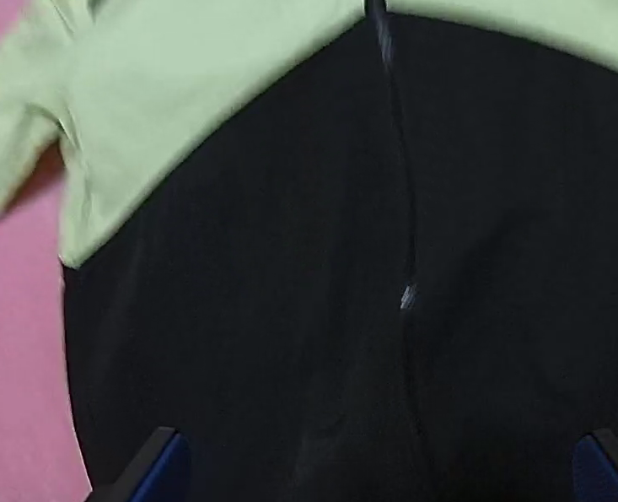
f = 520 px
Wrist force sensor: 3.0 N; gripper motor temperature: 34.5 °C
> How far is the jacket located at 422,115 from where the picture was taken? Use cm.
29 cm
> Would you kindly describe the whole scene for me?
A garment with pale green upper parts and a black lower body is laid out on a pink surface. A dark zip runs down its front, and a sleeve extends to the left. The dark and blue tips of a gripper show at the bottom corners.
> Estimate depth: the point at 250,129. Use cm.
32 cm
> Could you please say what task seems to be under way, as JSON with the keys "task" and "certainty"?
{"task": "handling a garment, perhaps to fold it", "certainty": "low"}
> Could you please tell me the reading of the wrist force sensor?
The wrist force sensor reads 3.0 N.
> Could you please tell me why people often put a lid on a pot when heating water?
A lid keeps heat and steam in, so the water boils sooner.
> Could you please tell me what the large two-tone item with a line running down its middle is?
It appears to be a jacket or similar zip-up garment.
